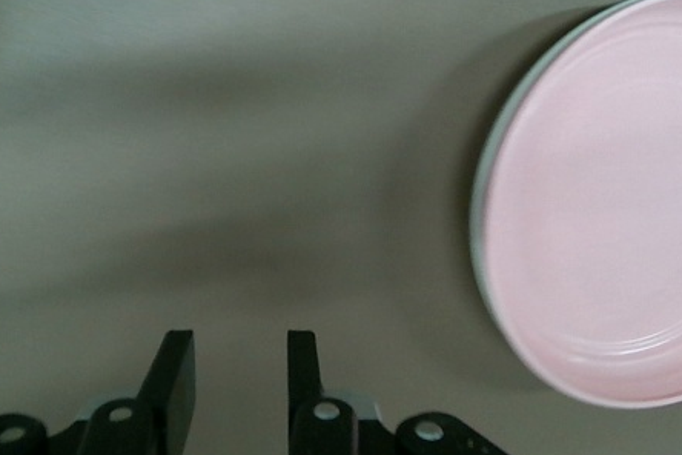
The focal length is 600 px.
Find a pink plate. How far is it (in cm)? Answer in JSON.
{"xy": [618, 222], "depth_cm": 29.0}
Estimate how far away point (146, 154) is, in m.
0.260
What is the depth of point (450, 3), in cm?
26.7
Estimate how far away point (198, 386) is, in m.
0.285
